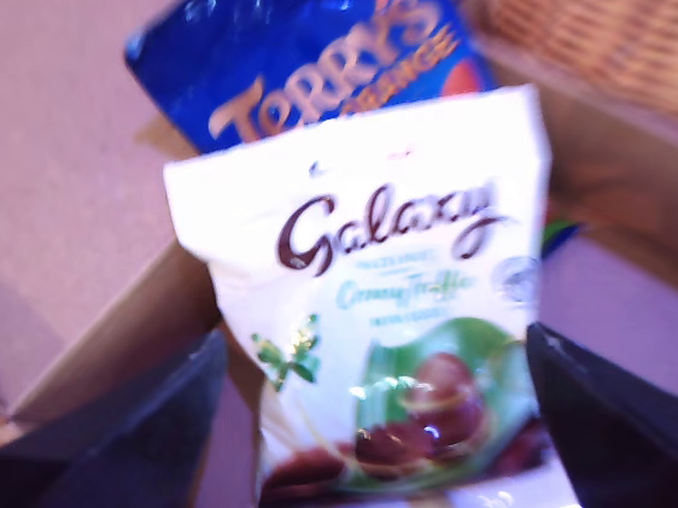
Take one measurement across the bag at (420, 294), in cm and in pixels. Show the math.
Real span ≈ 9.4 cm
Edges: (235, 337), (536, 268)
Apparent span = √((536 - 235)² + (337 - 268)²) = 309 px
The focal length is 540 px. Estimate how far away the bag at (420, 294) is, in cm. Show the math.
Distance from the camera = focal length × real span / apparent span = 540 × 9.4 / 309 = 16.4 cm
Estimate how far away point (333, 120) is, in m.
0.173
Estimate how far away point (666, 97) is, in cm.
17.8
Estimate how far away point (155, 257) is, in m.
0.163
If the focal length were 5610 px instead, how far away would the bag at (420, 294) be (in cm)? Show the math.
Distance from the camera = focal length × real span / apparent span = 5610 × 9.4 / 309 = 170.7 cm
